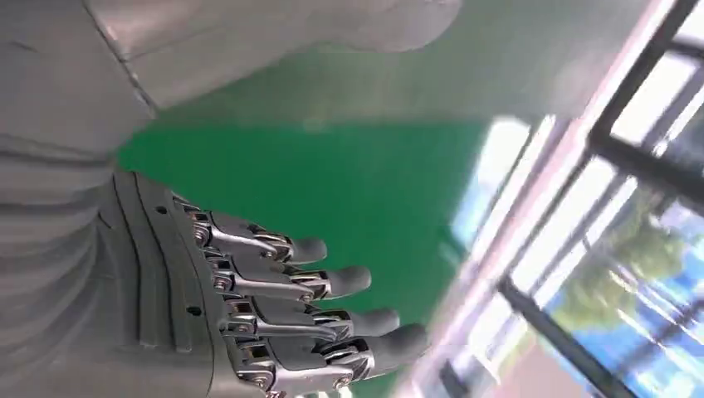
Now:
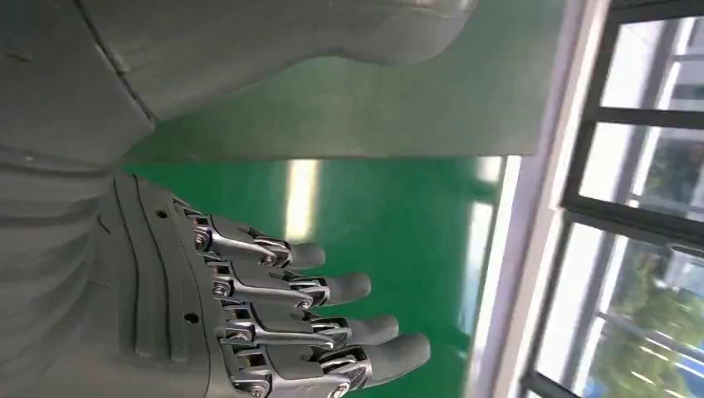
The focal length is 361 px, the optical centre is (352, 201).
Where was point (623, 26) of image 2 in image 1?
out of view
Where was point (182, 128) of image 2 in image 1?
[234, 95]
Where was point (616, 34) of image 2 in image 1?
out of view
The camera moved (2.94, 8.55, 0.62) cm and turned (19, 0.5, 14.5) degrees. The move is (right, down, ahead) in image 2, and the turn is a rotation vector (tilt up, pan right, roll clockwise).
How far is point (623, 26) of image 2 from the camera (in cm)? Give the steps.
Same point in image 1: out of view, so can't triangulate
Depth by eye ≈ 215.3 cm
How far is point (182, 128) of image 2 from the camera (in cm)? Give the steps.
Same point in image 1: (234, 95)
Lens distortion: small
With the camera's turn undone = (234, 95) rotated by (-19, -0.5, -14.5) degrees = (226, 248)
Disparity in y = 248 - 128 = 120 px
Pixels from centre = 248 - 201 = 47 px
Depth = (focal length * move down - pixels from centre * move ahead) / disparity = (361 * 8.55 - 47 * 0.62) / 120 = (3086.55 - 29.14) / 120 = 3057.41 / 120 = 25.5 cm
